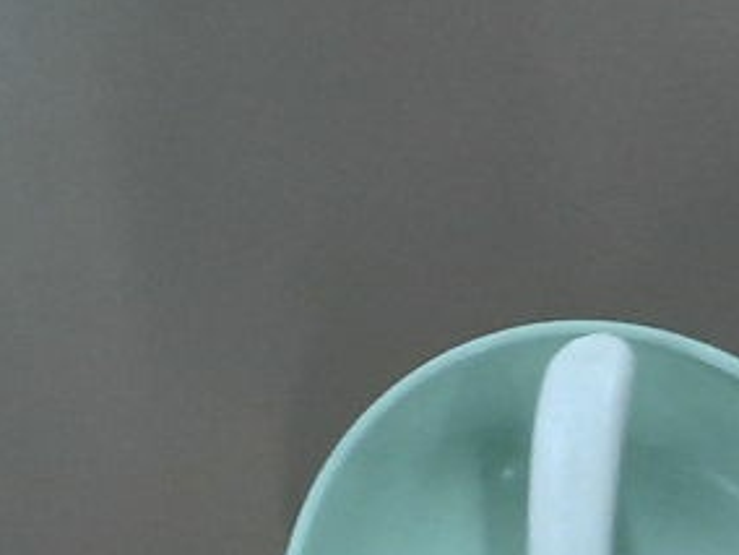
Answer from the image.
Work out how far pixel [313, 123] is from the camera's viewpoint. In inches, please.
It's roughly 12.9 inches from the lens.

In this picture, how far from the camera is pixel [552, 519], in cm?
Roughly 21.3 centimetres.

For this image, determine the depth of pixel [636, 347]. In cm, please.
It's roughly 23.0 centimetres from the lens.

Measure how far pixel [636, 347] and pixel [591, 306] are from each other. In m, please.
My estimate is 0.061 metres.

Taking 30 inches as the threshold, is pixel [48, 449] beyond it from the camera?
Nope

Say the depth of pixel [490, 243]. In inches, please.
11.9 inches.

